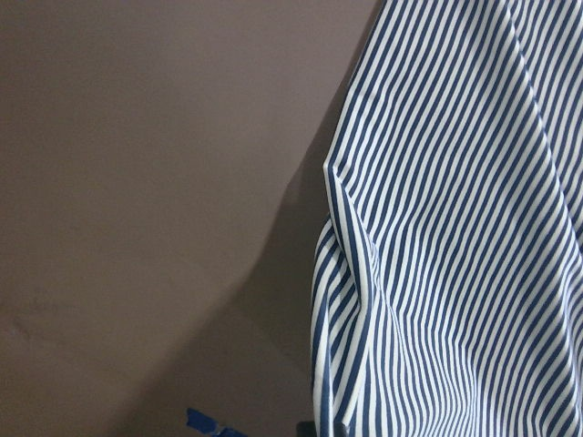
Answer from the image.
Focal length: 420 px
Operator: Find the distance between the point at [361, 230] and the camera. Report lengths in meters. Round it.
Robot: 0.23 meters.
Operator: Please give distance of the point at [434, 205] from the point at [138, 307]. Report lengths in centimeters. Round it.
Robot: 19 centimeters.
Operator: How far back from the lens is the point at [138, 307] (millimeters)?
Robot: 244 millimeters.
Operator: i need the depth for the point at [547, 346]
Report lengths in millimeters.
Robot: 270 millimeters.
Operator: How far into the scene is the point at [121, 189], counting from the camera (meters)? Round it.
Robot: 0.24 meters.
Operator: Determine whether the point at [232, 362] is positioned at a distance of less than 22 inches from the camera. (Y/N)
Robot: Y.
